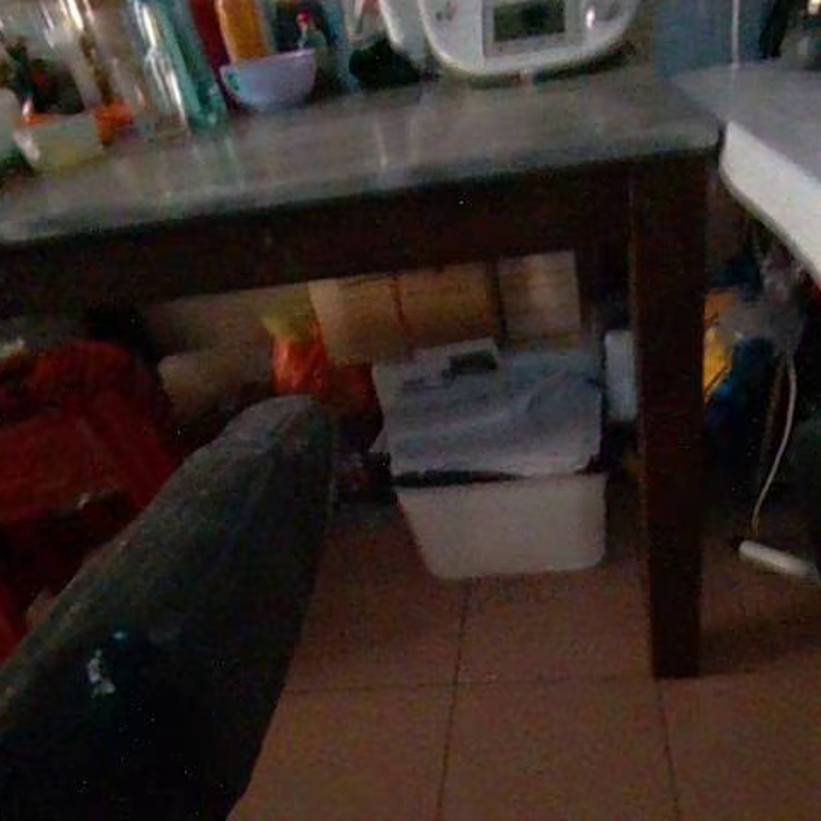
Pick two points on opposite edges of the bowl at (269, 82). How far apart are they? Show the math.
Actual span ~ 12.3 cm
Edge pixels: (229, 91), (315, 74)
Span in pixels = sqrt((315 - 229)**2 + (91 - 74)**2) = 88 px
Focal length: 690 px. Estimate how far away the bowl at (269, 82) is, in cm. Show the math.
Depth = focal length * actual span / span in pixels = 690 * 12.3 / 88 = 96.4 cm
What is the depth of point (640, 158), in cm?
54.0
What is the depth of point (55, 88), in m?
1.048
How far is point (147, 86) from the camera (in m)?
0.861
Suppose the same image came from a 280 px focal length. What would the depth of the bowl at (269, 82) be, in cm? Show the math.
Depth = focal length * actual span / span in pixels = 280 * 12.3 / 88 = 39.1 cm
